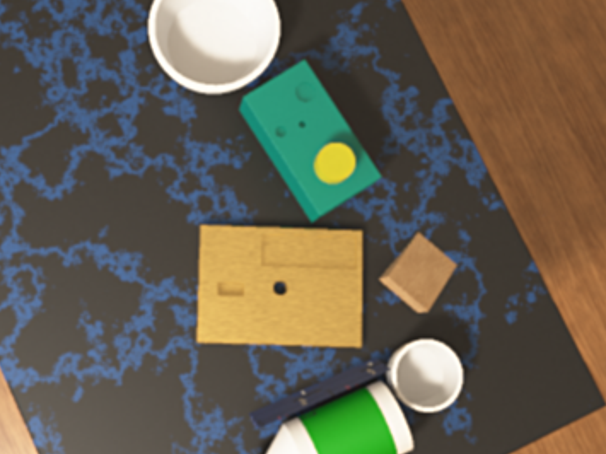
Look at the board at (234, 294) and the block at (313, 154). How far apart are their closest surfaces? about 0.8 centimetres
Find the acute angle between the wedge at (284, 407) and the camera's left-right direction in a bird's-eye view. about 24 deg
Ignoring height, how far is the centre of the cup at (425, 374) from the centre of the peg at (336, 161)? about 21.3 centimetres
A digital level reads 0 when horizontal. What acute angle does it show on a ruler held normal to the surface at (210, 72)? about 90 deg
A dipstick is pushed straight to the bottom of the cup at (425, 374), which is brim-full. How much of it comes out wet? about 4.1 centimetres
